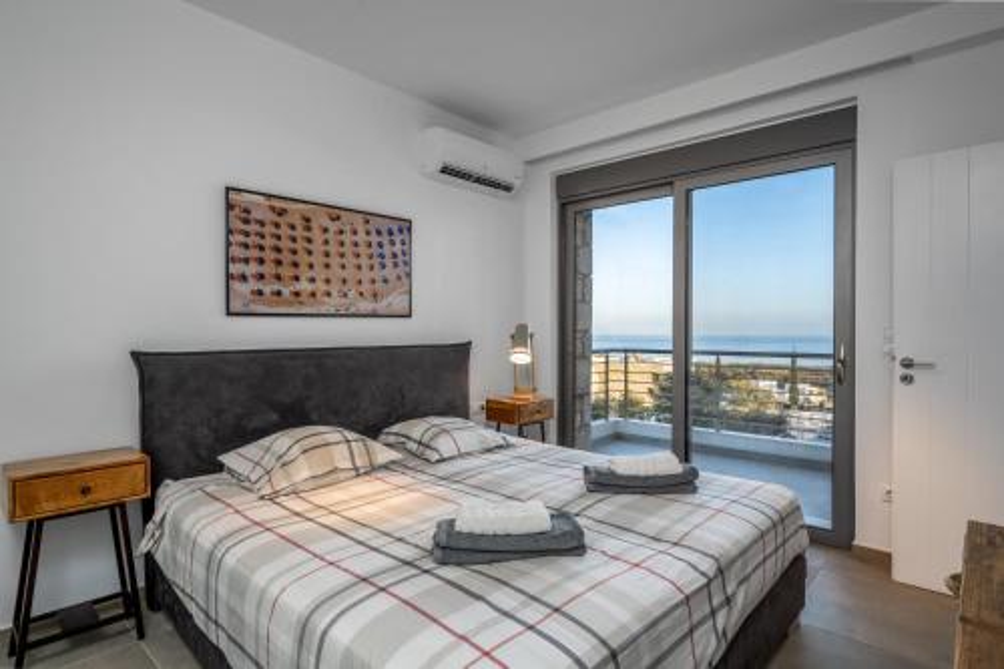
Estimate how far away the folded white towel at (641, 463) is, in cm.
220.9
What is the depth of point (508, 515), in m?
1.576
